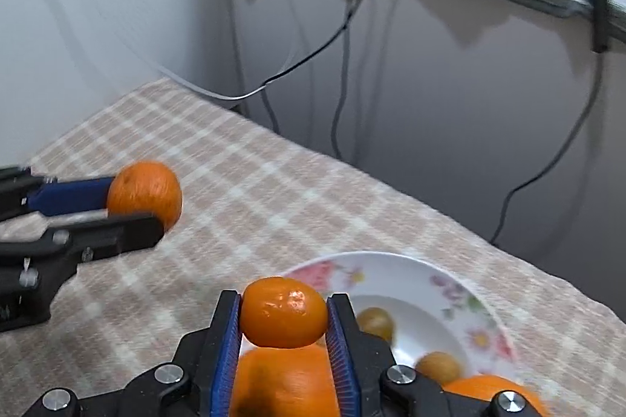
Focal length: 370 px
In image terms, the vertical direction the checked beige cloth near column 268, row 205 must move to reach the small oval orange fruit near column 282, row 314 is down.
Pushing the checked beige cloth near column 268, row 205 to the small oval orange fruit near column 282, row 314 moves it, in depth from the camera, closer
